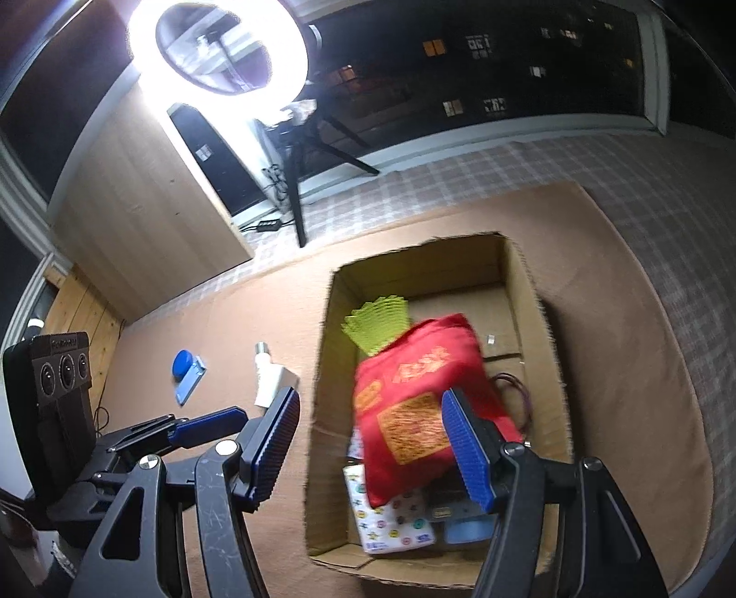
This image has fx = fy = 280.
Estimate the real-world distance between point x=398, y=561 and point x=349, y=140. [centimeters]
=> 57.4
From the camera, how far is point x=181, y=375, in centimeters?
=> 38.1
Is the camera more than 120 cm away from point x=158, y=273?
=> No.
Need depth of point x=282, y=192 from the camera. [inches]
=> 18.2
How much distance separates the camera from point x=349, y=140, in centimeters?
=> 43.9
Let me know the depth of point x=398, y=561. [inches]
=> 5.9
